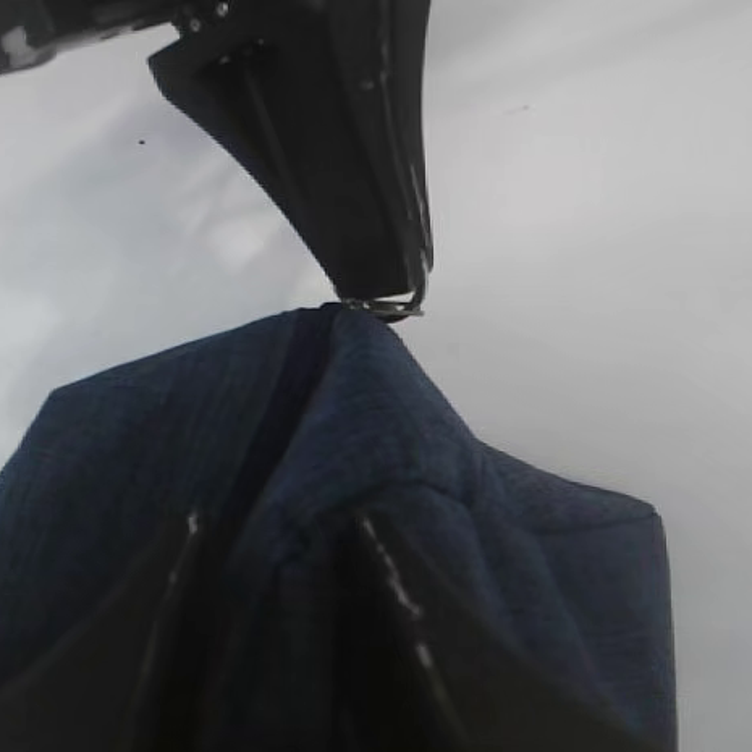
Relative to the gripper, the fabric near 143,615 is on the left.
The camera is separated from the fabric near 143,615 by 88mm.
